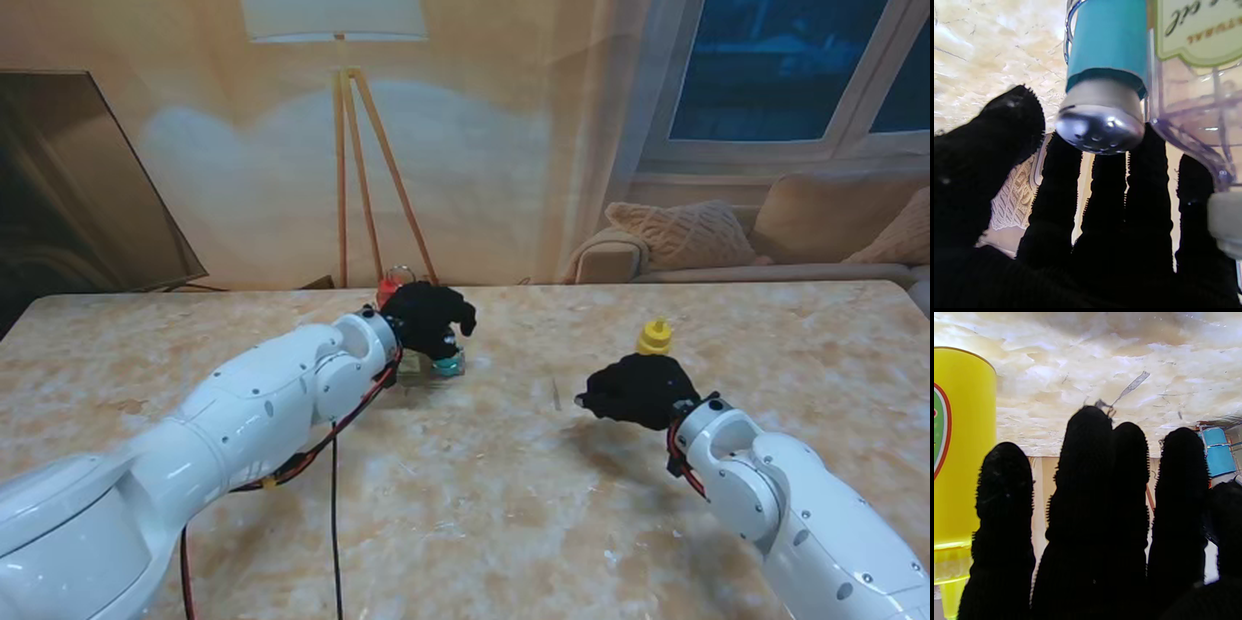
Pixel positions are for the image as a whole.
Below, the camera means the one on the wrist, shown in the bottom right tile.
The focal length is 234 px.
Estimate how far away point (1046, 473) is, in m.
0.41
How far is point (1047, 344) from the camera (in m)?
0.15
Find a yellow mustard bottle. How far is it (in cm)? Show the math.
Position in the image: (949, 458)
Edges: (940, 590), (959, 349)
Apparent size = √((959 − 940)² + (590 − 349)²) = 242 px
Physical size ≈ 14.0 cm
Depth = focal length × physical size ÷ apparent size = 234 × 14.0 ÷ 242 = 13.5 cm
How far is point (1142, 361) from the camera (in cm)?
17.6
